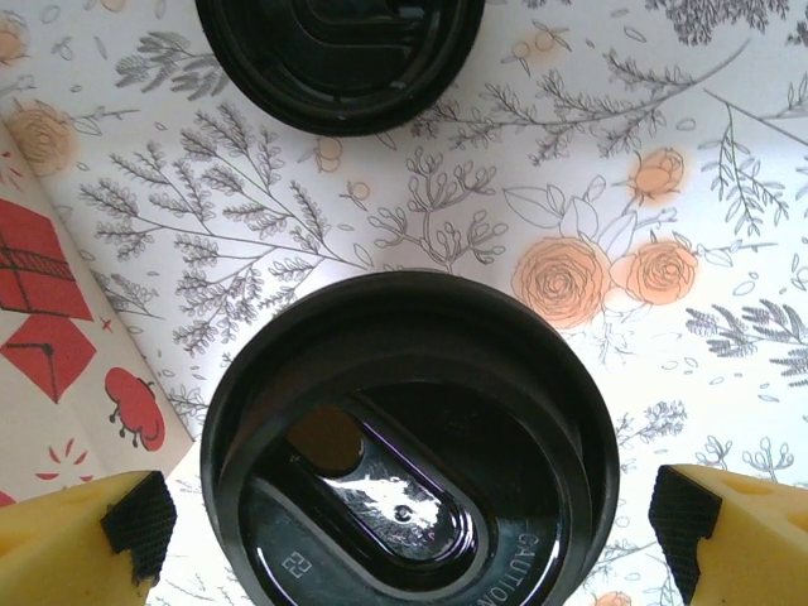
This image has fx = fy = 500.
A laser rangefinder at the camera fires one pulse that strikes both the flat black lid at x=341, y=51 and the takeout coffee at x=409, y=442. Does the reflection off the flat black lid at x=341, y=51 come back earlier?
No
If y coordinates were measured upward from the bottom edge of the photo, which of the takeout coffee at x=409, y=442 or the flat black lid at x=341, y=51 would have the larger y?
The flat black lid
A laser rangefinder at the camera fires one pulse that strikes both the takeout coffee at x=409, y=442 and the flat black lid at x=341, y=51. Does the reflection off the takeout coffee at x=409, y=442 come back earlier?
Yes
